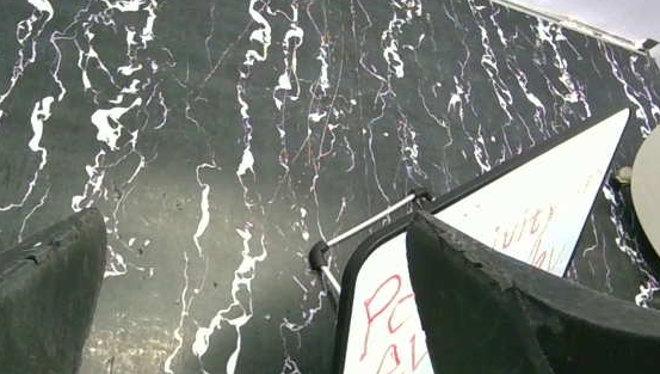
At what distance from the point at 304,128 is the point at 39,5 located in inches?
10.69

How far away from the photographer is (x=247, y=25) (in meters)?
0.535

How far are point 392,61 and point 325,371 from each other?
0.364 meters

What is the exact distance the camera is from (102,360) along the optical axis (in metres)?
0.340

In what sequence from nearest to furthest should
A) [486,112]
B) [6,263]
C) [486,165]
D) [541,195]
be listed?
[6,263] → [541,195] → [486,165] → [486,112]

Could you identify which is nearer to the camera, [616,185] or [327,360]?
[327,360]

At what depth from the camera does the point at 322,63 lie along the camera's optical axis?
22.11 inches

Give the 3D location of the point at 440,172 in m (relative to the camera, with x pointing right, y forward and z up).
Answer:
(0.116, 0.571, 0.016)

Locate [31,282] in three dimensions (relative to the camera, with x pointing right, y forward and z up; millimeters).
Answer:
(-58, 94, -19)

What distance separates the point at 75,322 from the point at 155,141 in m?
0.330

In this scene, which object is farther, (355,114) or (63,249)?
(355,114)

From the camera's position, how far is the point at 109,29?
0.453 m

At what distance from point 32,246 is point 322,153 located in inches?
16.15

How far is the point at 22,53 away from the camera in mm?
402

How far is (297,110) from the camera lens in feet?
1.692

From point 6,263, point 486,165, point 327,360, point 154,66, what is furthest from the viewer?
point 486,165

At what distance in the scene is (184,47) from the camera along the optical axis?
19.07 inches

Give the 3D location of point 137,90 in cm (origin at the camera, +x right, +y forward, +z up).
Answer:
(-17.2, 44.0, 8.6)

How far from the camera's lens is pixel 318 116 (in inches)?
20.67

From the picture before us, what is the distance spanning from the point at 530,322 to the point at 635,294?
0.634 metres

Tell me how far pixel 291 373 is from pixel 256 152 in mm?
192

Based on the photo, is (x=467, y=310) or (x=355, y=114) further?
(x=355, y=114)

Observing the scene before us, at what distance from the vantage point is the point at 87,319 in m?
0.127
